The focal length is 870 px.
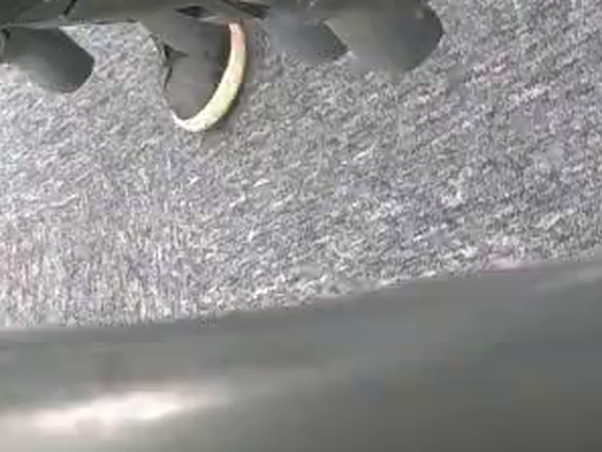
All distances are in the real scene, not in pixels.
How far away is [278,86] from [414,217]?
16.0 cm

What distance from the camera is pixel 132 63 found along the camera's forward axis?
0.73m

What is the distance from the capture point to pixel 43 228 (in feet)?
2.35

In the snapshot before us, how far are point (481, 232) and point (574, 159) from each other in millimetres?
61

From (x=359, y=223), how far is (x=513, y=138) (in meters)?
0.10

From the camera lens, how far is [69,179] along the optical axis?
71.9cm

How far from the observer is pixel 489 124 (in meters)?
0.53

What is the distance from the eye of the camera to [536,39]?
0.54 m

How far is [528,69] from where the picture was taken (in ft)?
1.76

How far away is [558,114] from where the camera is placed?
0.51 meters

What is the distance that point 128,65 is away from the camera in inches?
28.91

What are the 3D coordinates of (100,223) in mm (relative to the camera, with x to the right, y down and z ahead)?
(-161, -2, 680)

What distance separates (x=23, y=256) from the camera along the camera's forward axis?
716 mm

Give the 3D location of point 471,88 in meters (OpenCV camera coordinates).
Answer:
(0.098, -0.081, 0.550)

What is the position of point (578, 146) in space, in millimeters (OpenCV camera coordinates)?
(146, -41, 501)
